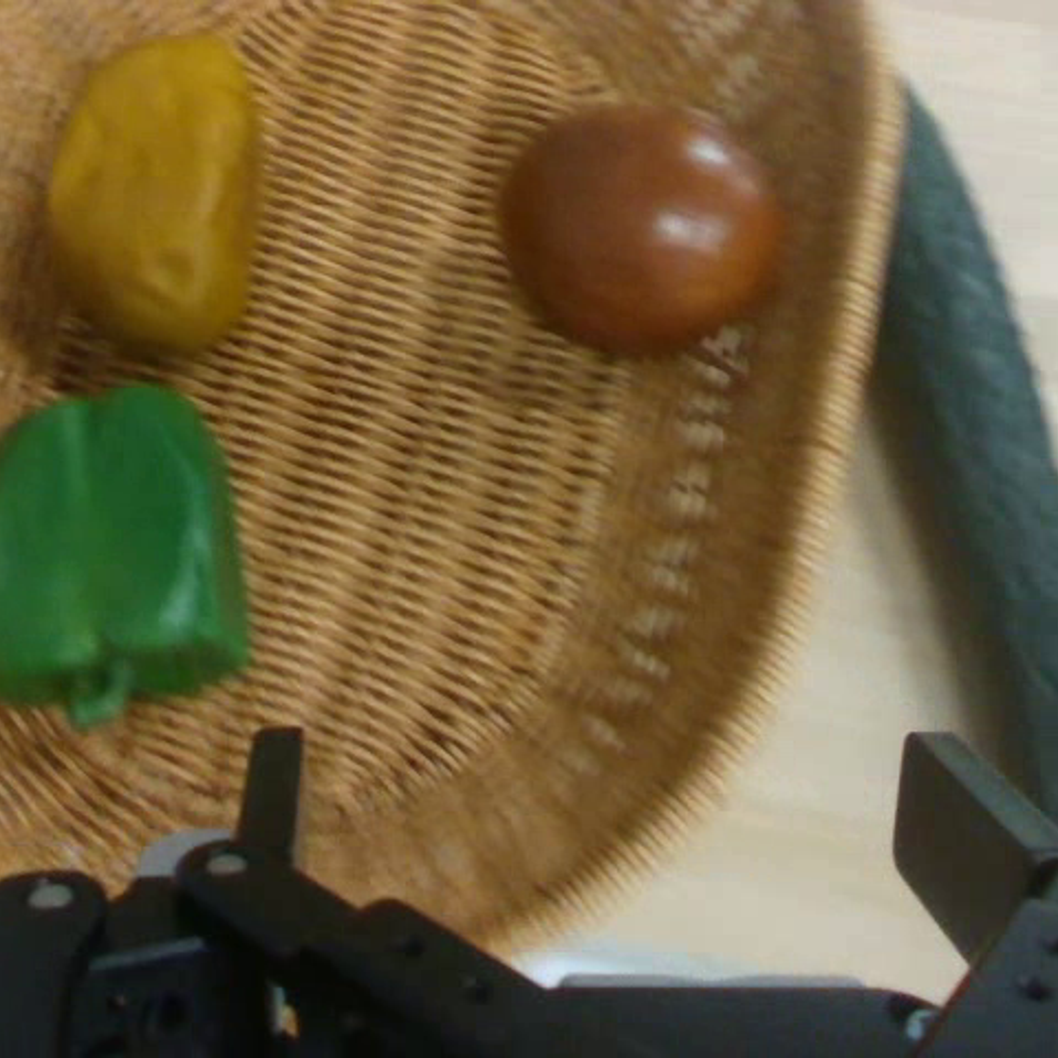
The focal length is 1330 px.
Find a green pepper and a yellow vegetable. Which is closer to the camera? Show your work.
Green pepper: pixel (113, 600), depth ≈ 32.3 cm
Yellow vegetable: pixel (153, 197), depth ≈ 35.8 cm
Depths: 32.3 < 35.8
Closer: green pepper
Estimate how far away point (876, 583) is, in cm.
38.9
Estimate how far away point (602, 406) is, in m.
0.40
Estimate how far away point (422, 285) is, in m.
0.41
